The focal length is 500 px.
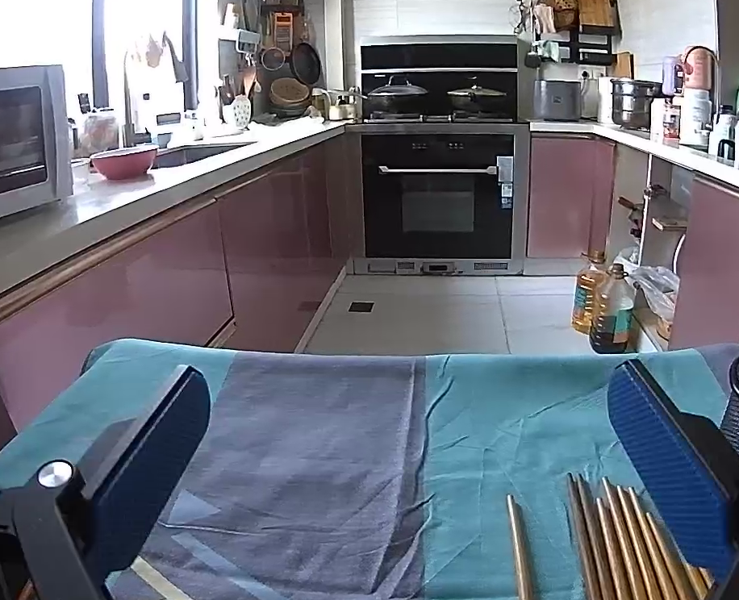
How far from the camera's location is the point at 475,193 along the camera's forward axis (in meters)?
2.323

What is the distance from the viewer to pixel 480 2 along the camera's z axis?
2.390m

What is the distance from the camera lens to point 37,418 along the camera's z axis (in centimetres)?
34.0

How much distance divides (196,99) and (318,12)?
0.968 m

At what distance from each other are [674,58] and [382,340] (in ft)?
5.433

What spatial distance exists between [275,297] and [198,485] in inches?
49.36

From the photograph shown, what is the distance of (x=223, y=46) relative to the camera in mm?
2048

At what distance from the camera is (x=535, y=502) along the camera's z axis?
0.910ft

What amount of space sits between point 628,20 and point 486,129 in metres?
1.125

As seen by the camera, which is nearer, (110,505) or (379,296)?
(110,505)

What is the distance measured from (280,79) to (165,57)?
1351 millimetres

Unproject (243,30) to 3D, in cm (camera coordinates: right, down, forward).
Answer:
(-61.8, -123.8, 203.0)

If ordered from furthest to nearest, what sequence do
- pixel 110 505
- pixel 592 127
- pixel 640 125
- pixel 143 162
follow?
pixel 592 127
pixel 640 125
pixel 143 162
pixel 110 505

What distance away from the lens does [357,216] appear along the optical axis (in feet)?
8.059

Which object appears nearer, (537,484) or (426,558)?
(426,558)

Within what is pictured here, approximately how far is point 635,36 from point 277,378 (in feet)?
8.732

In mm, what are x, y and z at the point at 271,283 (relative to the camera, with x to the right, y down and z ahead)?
(-299, -47, 1501)

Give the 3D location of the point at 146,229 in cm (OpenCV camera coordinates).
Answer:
(-39.3, -11.2, 80.5)

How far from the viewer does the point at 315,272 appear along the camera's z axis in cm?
198.6

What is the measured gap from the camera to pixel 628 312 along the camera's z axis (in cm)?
168.0

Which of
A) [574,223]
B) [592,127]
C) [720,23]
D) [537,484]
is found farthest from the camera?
[574,223]

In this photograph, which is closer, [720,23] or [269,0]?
[720,23]

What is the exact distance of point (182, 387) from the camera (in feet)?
0.326
